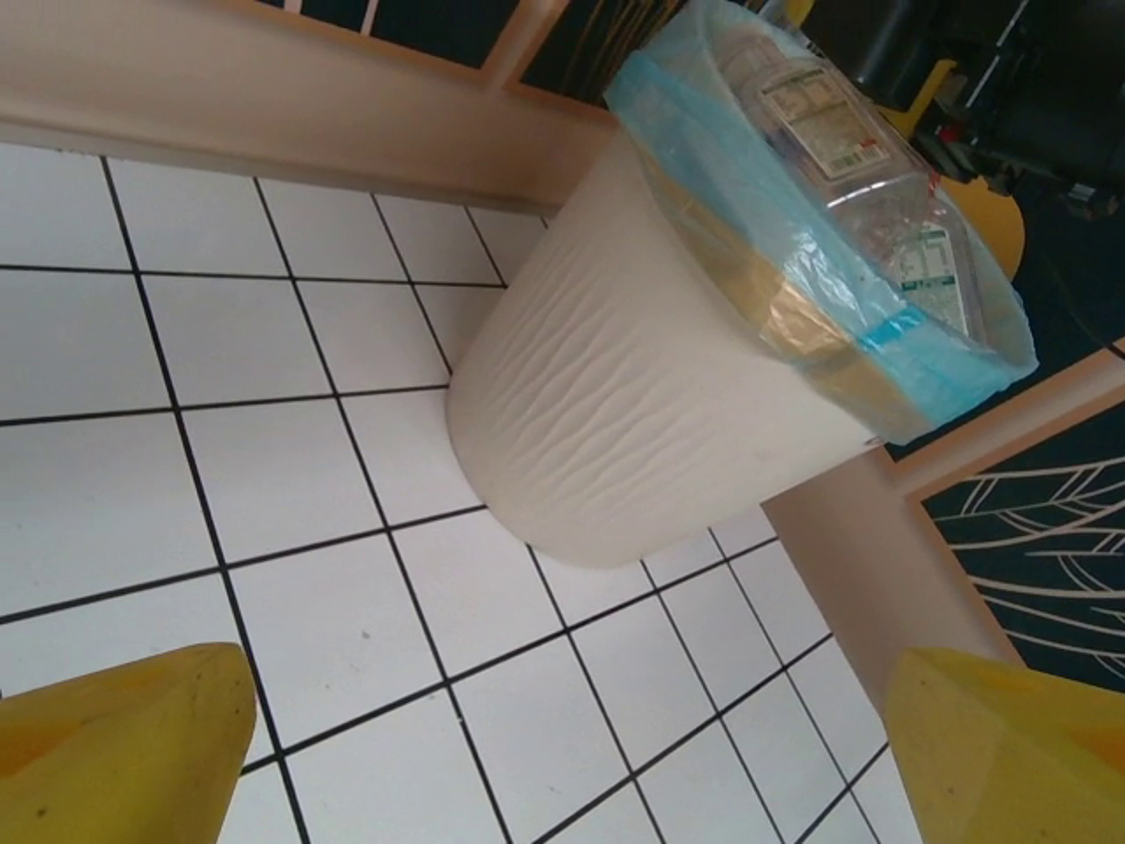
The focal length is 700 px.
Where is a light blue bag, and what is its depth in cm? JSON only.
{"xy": [670, 95], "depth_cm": 31.1}
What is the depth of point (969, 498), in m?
0.62
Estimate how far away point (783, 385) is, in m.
0.33
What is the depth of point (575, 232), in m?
0.37
